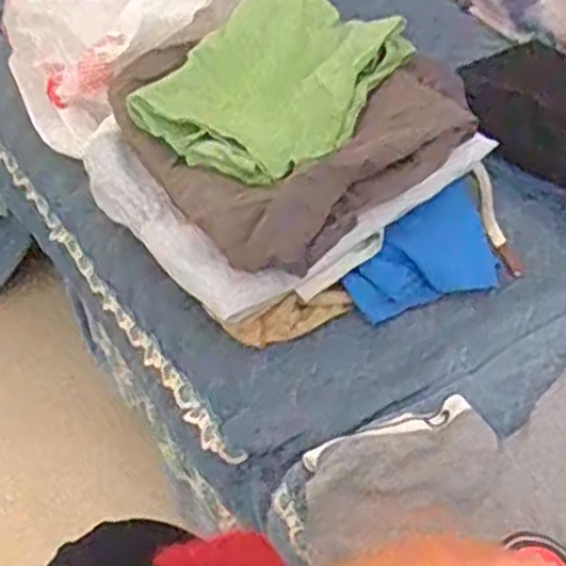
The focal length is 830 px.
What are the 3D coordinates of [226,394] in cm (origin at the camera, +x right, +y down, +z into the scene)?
(-4.3, 8.4, 62.2)

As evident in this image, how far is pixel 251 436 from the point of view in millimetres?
600

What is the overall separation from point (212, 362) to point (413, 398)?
156 mm

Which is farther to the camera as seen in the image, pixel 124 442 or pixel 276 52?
pixel 124 442

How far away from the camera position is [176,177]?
649 mm

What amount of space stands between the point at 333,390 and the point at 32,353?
749mm

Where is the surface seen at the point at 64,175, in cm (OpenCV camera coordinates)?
(-21.7, -10.7, 82.9)

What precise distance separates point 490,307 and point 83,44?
44.0cm

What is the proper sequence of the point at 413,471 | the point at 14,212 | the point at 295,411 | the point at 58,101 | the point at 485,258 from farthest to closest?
1. the point at 14,212
2. the point at 58,101
3. the point at 485,258
4. the point at 295,411
5. the point at 413,471

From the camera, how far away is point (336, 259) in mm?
631

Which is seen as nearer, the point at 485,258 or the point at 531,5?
the point at 485,258

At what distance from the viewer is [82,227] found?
782 millimetres

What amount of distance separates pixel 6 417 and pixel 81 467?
0.452 ft

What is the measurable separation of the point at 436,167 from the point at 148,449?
0.829m

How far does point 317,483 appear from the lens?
530 mm

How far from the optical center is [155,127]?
2.263 ft

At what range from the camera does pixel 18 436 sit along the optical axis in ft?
4.148

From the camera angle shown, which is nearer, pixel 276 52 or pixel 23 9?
pixel 276 52

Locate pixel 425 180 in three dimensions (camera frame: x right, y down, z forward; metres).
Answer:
(0.111, -0.079, 0.647)

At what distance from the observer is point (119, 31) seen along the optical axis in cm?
76.4

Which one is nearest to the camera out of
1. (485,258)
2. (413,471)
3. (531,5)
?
(413,471)

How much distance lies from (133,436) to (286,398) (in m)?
0.754

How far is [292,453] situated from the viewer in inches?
23.10
